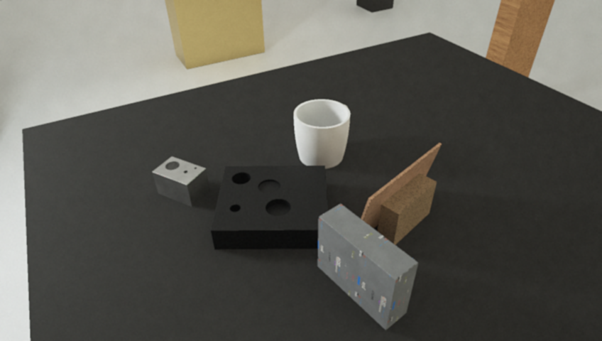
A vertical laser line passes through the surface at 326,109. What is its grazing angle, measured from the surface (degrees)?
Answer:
2°.
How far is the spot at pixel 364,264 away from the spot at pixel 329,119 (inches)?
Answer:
15 inches.
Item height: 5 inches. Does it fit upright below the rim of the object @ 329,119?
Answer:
No.
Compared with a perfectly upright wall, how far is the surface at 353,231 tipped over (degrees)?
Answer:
90°.
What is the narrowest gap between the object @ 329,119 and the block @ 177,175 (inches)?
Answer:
7 inches.
